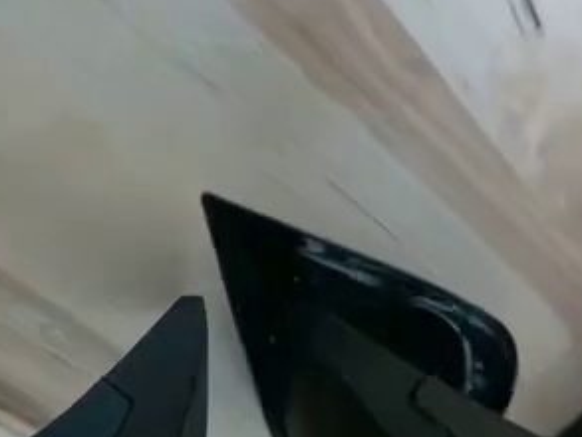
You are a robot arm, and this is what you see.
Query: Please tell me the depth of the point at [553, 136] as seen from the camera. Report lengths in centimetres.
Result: 12.6
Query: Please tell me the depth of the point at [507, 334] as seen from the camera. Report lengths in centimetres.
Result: 13.6
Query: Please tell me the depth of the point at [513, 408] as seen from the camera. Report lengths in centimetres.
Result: 15.4
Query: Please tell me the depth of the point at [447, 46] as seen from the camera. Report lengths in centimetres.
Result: 11.1
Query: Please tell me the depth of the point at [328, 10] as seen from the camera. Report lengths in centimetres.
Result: 10.1
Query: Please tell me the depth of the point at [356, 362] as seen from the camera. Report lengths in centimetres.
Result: 8.2
